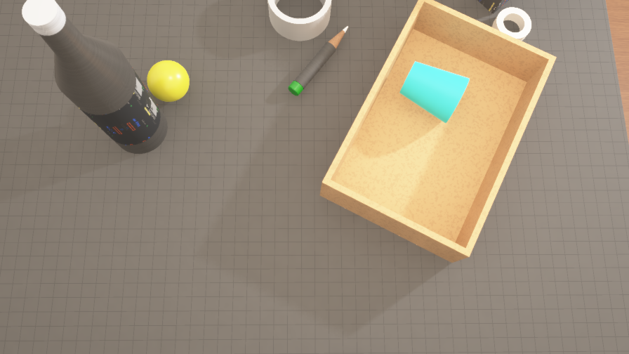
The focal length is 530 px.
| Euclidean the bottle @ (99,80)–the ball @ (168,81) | 17.1 cm |
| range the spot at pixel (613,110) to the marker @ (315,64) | 44.1 cm |
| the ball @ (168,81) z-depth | 71.2 cm |
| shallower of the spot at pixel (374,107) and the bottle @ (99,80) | The bottle @ (99,80) |
